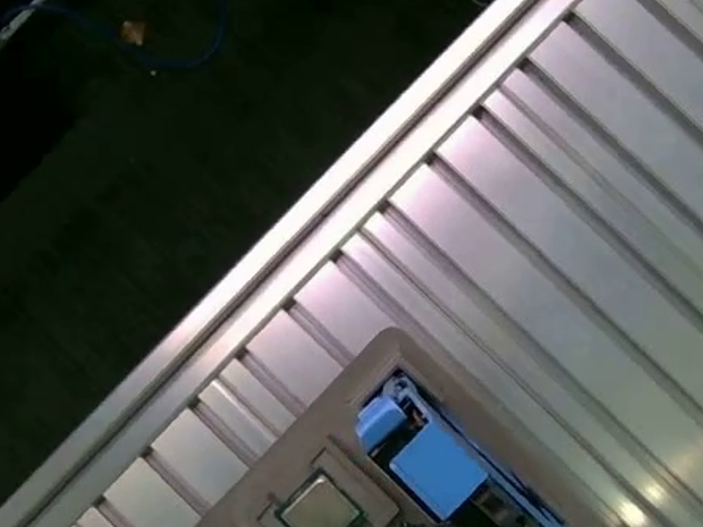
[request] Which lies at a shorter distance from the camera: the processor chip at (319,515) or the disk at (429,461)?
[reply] The disk
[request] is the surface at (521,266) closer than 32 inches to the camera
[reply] Yes
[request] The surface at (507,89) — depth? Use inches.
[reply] 14.6 inches
